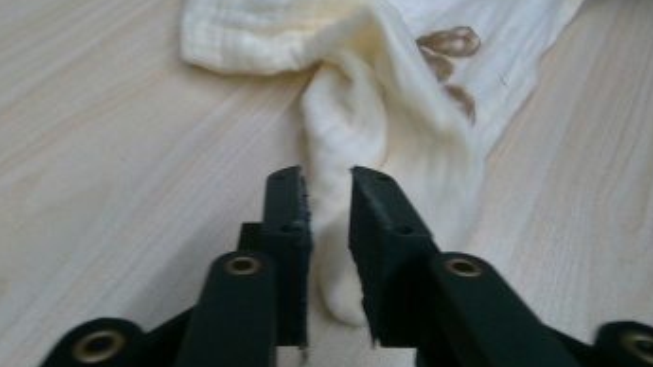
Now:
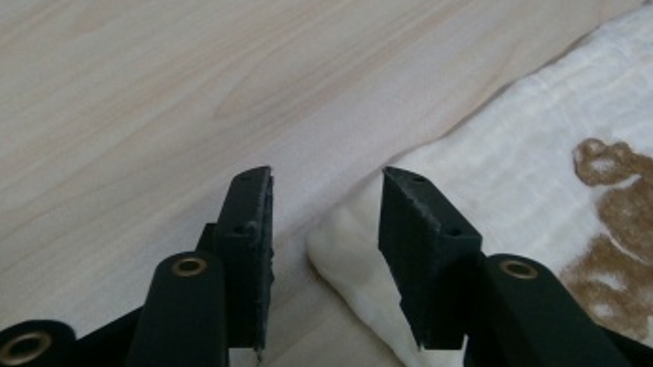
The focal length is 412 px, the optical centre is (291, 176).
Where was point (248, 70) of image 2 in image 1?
out of view
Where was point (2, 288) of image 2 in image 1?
out of view
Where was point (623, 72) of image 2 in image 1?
out of view
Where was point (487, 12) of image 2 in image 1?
out of view
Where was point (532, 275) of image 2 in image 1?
on the gripper
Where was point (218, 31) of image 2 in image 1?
out of view
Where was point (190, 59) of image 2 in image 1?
out of view
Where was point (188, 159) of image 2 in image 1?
out of view
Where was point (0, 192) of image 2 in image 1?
out of view
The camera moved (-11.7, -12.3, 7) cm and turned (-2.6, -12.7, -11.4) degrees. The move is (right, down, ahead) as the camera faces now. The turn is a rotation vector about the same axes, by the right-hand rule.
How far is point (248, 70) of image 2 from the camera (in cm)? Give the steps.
In image 1: out of view, so can't triangulate
Depth ≈ 15.4 cm
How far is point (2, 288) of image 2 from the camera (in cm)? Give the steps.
In image 1: out of view, so can't triangulate
Depth ≈ 12.2 cm
